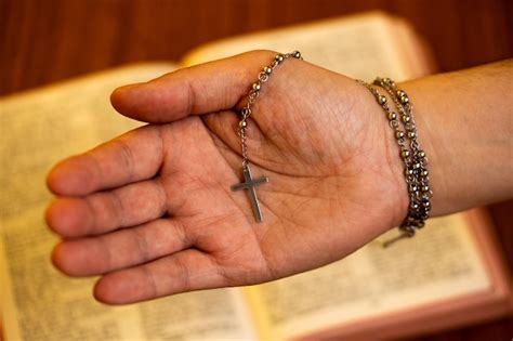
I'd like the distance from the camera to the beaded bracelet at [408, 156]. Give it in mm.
Looks like 409 mm.
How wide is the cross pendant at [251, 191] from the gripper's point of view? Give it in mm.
About 16 mm across.
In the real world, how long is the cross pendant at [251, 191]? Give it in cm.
Somewhere around 2.5 cm.
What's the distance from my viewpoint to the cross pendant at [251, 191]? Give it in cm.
Roughly 39.6 cm.
